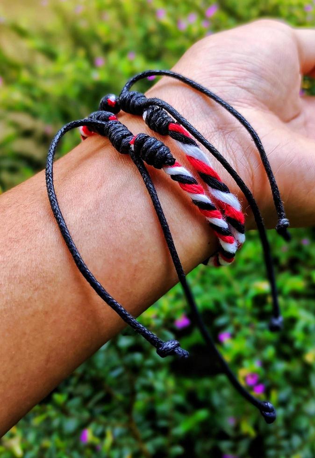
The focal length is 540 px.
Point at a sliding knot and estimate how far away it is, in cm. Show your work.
Position in the image: (112, 131)
Edges: (94, 111), (130, 150)
Apparent size = sqrt((130 - 94)^2 + (150 - 111)^2) = 53 px
Physical size: about 1.7 cm
Depth = focal length * physical size / apparent size = 540 * 1.7 / 53 = 17.3 cm
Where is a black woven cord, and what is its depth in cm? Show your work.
Position in the image: (189, 295)
Edges: (107, 108), (266, 421)
Apparent size = sqrt((266 - 107)^2 + (421 - 108)^2) = 351 px
Physical size: about 11.6 cm
Depth = focal length * physical size / apparent size = 540 * 11.6 / 351 = 17.8 cm
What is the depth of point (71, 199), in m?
0.173
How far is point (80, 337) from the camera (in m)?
0.163
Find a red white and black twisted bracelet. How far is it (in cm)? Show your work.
Position in the image: (206, 336)
Edges: (108, 96), (267, 420)
Apparent size = sqrt((267 - 108)^2 + (420 - 96)^2) = 361 px
Physical size: about 12.4 cm
Depth = focal length * physical size / apparent size = 540 * 12.4 / 361 = 18.5 cm
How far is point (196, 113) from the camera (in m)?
0.194
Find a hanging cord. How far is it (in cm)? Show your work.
Position in the image: (167, 232)
Edges: (106, 96), (267, 421)
Apparent size = sqrt((267 - 106)^2 + (421 - 96)^2) = 363 px
Physical size: about 11.9 cm
Depth = focal length * physical size / apparent size = 540 * 11.9 / 363 = 17.7 cm
